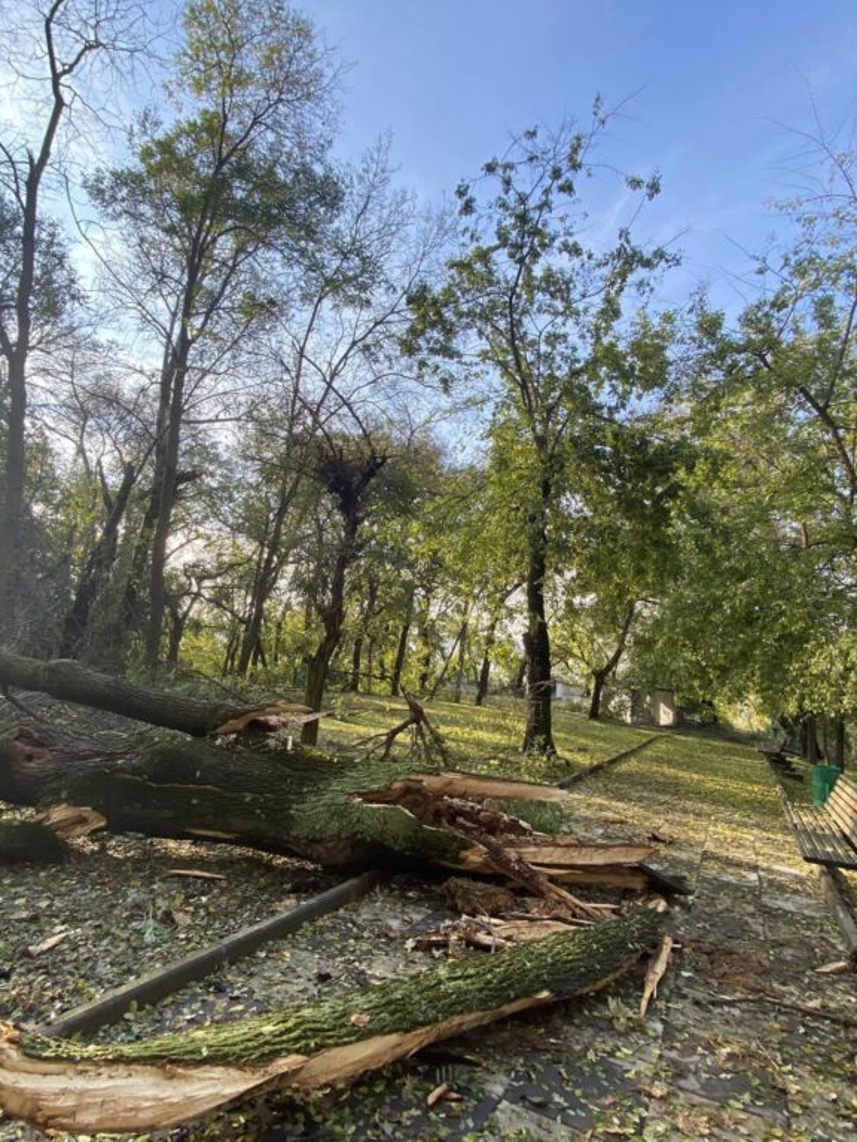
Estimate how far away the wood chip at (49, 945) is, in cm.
332.4
